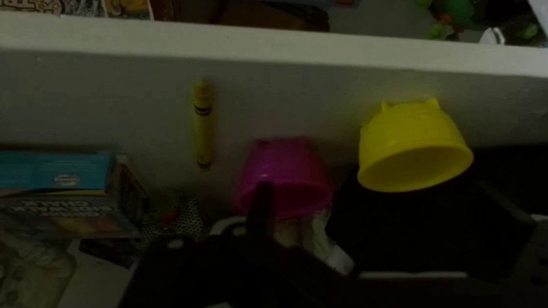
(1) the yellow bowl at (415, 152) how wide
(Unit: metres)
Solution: The yellow bowl at (415, 152): about 0.054 metres.
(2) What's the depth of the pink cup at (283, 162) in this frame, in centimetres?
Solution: Around 21.5 centimetres.
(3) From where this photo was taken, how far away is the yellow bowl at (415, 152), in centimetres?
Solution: Looks like 19.6 centimetres.
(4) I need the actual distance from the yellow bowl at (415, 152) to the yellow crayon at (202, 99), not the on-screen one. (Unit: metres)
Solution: It's about 0.115 metres.
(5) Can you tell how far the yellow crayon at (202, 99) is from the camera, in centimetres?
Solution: It's about 17.7 centimetres away.
